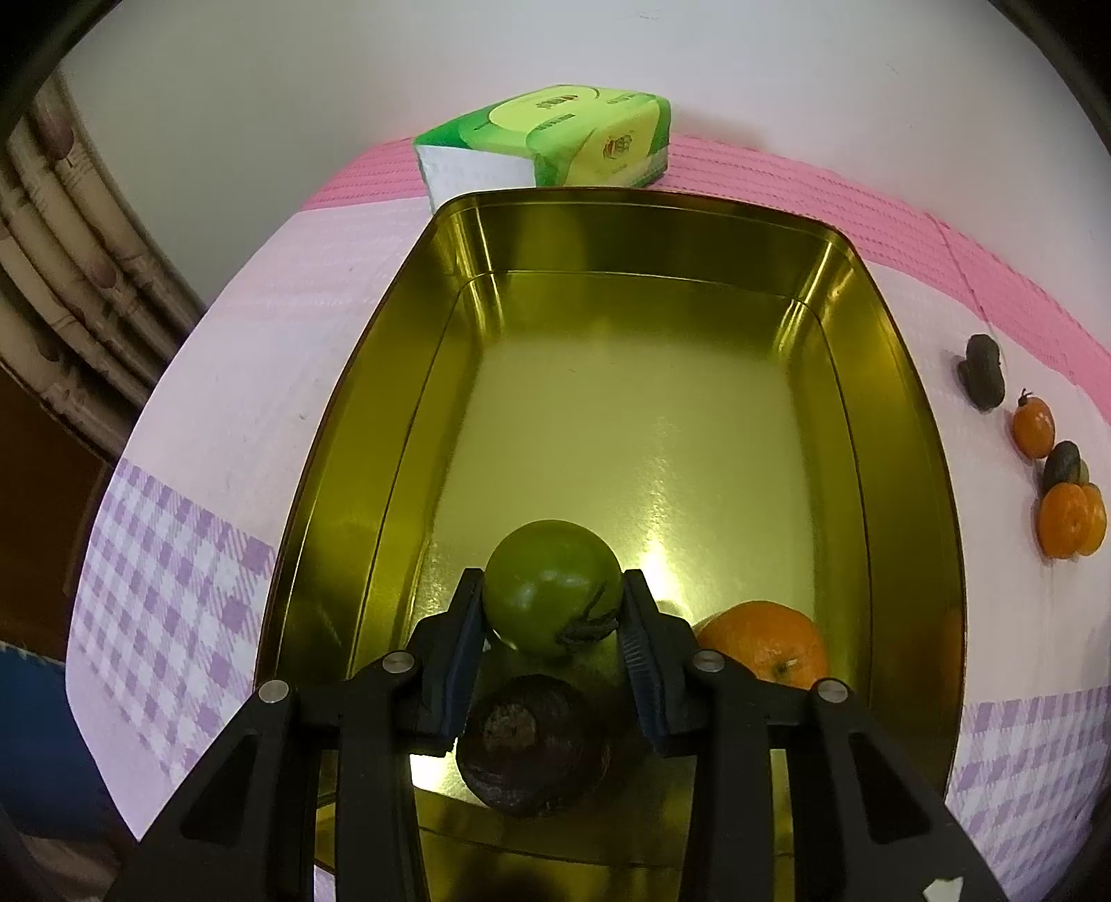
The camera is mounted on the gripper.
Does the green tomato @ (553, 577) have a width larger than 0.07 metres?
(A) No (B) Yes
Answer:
A
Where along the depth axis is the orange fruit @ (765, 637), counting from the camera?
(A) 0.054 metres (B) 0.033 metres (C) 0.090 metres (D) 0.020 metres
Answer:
C
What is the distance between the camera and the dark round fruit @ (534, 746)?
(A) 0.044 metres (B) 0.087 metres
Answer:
B
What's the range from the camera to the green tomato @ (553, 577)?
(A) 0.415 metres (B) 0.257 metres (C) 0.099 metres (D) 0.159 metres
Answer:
C
